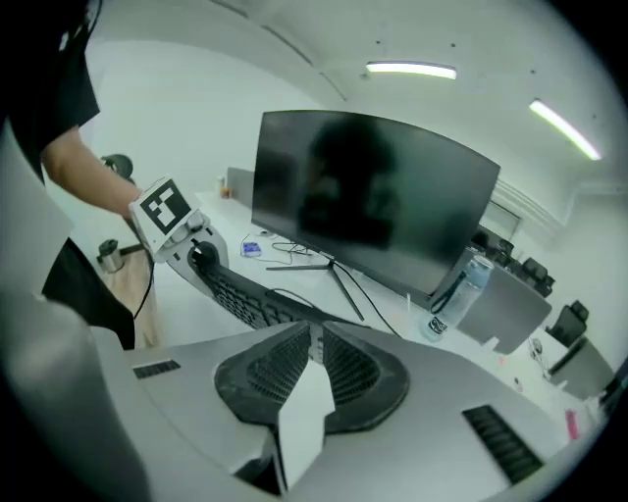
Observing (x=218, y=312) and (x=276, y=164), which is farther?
(x=276, y=164)

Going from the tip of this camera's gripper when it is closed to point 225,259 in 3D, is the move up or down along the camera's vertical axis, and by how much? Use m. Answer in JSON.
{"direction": "up", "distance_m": 0.034}

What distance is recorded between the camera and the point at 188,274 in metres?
0.186

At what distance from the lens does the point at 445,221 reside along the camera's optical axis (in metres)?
0.253

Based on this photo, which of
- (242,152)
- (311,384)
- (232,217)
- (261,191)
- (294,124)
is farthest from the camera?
(242,152)

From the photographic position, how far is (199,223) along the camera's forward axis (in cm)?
17.8

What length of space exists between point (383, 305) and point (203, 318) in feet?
1.590

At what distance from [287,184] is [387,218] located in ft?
0.893

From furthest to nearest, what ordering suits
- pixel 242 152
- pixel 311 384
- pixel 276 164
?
pixel 242 152
pixel 276 164
pixel 311 384

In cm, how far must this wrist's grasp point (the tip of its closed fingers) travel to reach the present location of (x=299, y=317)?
3.2

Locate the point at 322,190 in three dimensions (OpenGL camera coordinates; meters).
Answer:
(0.013, 0.145, -0.352)

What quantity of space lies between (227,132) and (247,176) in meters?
0.835

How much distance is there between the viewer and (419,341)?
318 mm

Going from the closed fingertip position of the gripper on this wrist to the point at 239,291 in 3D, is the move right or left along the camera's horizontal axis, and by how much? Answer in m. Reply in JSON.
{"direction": "left", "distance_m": 0.090}

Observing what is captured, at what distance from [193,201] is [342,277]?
18.07 inches

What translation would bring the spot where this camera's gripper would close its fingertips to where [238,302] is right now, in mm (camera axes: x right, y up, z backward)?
(-101, -21, -77)

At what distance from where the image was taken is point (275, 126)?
1.086ft

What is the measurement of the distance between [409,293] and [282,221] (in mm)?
425

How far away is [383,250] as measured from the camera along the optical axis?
0.344 m

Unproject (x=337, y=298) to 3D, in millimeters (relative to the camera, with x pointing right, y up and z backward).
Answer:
(59, -146, -419)

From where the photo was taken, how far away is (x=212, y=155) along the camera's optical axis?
1157 mm

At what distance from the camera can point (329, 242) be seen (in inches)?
15.81

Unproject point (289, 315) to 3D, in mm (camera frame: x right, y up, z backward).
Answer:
(-27, -66, -139)

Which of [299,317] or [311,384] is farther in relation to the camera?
[311,384]

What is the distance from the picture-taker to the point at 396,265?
341mm

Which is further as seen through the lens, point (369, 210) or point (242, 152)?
point (242, 152)

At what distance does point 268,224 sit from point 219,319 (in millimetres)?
318
